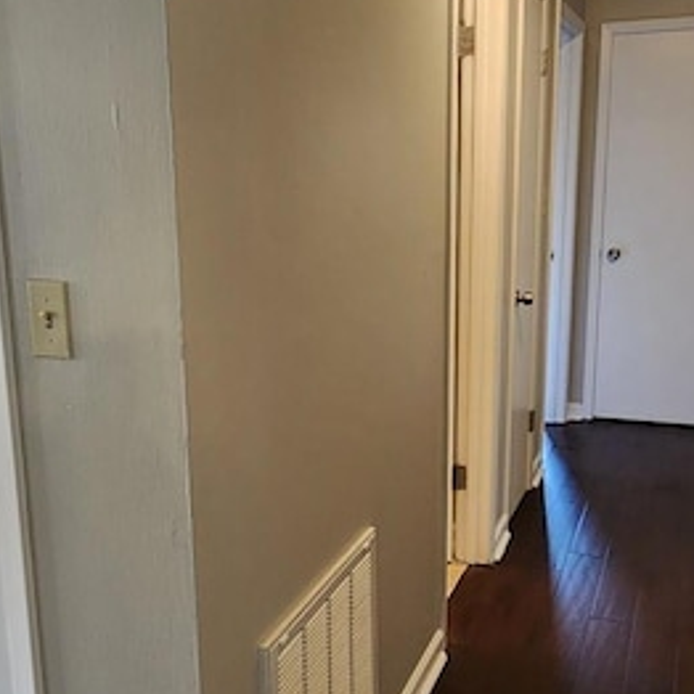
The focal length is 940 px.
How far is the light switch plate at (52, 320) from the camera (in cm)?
133.9
